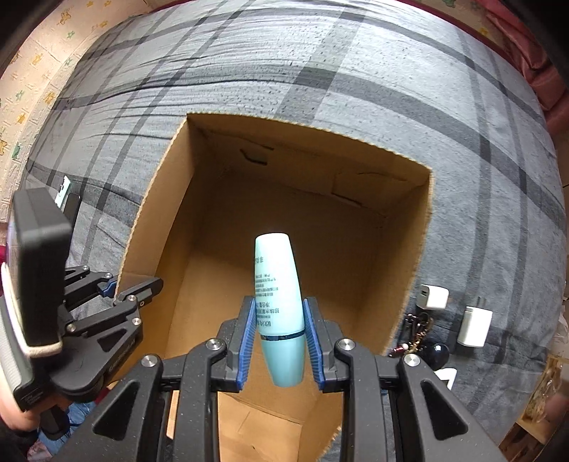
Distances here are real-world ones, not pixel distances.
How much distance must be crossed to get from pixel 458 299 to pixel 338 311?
167 mm

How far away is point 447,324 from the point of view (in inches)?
8.10

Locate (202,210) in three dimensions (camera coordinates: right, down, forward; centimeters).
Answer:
(-9.5, -4.3, 25.1)

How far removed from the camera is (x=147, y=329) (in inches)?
8.09

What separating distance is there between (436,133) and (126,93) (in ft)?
2.22

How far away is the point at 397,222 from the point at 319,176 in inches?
3.47

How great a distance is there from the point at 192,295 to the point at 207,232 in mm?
81

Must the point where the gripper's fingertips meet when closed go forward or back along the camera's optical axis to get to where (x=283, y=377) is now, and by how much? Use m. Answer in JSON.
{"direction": "back", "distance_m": 0.027}

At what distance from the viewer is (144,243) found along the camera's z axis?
0.559 ft

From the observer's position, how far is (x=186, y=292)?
258mm

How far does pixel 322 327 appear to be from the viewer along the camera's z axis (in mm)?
88

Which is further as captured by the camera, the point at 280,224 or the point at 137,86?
the point at 137,86

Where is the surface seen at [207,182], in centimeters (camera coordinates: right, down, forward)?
(-8.5, -7.4, 23.6)

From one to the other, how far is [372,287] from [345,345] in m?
0.14

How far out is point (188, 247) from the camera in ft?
0.82

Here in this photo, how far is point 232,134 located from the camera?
0.594 ft

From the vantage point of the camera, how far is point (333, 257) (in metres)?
0.24

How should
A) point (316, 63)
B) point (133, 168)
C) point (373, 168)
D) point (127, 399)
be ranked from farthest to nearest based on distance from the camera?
point (133, 168) > point (316, 63) > point (373, 168) > point (127, 399)

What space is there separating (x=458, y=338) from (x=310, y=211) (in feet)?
0.86

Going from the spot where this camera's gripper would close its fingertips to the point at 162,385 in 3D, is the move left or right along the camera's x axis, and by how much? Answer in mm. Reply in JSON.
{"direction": "left", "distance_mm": 42}

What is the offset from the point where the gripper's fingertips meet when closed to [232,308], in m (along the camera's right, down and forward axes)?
(-0.058, 0.037, 0.117)

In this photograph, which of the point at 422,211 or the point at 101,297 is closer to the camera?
the point at 422,211

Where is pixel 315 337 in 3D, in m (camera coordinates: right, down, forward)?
(0.014, 0.037, 0.082)

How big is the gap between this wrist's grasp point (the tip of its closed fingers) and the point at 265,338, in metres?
0.03

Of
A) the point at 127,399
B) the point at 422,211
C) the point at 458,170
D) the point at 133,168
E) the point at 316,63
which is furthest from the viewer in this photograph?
the point at 133,168

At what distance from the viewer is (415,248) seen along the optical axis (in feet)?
0.42

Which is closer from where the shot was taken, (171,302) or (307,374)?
(307,374)
